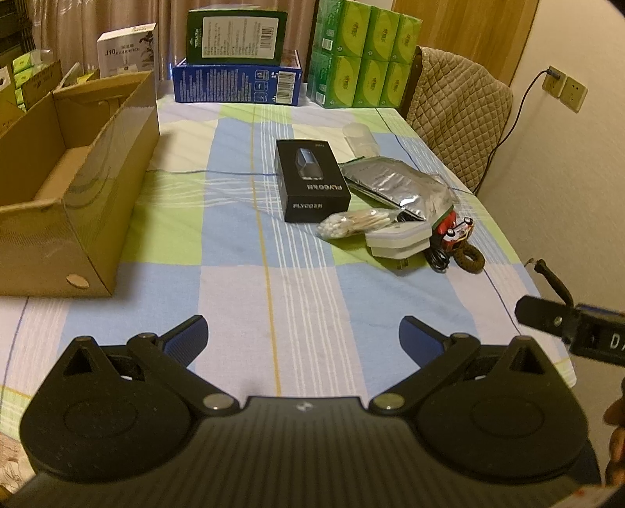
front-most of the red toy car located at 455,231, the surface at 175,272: The surface at 175,272.
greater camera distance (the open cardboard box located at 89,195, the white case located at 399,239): The white case.
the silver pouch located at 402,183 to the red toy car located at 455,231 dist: 9.5 centimeters.
